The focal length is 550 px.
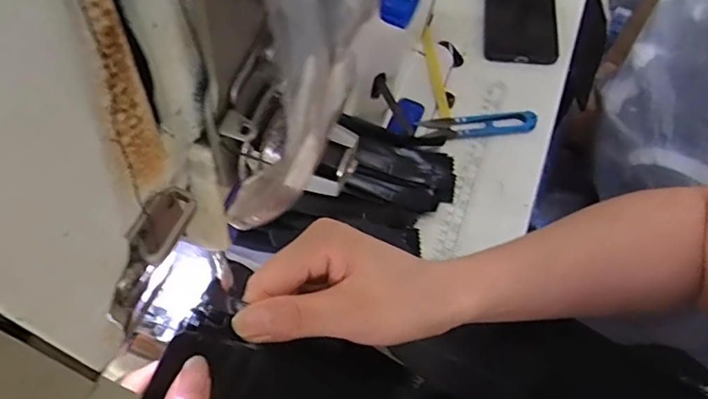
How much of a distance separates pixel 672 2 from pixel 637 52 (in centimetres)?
6.4

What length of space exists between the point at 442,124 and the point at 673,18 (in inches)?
12.02

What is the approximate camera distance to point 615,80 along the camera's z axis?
0.64m

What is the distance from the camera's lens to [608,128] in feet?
2.14

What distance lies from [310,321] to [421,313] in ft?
0.20

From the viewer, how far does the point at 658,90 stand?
0.61 meters

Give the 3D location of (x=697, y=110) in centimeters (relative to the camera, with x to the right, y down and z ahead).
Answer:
(34.7, -9.0, 55.5)

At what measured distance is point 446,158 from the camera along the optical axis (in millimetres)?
506

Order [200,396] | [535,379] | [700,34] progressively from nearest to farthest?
1. [200,396]
2. [535,379]
3. [700,34]

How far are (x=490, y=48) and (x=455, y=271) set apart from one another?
0.35 meters

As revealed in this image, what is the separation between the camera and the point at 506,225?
1.590 ft

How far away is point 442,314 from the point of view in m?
0.29

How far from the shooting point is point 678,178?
575mm

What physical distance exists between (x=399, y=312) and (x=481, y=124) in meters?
0.31

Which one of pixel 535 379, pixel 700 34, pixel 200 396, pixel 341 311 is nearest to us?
pixel 200 396

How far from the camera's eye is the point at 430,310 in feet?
0.94

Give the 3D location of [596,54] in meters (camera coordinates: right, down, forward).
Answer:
(0.300, -0.179, 0.680)

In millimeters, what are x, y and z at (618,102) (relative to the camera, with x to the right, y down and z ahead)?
(308, -113, 640)

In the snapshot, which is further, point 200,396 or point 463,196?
point 463,196

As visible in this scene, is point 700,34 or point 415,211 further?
point 700,34

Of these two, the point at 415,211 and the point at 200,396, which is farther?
the point at 415,211

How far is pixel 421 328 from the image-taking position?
0.938ft

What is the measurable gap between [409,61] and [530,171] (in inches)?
6.95
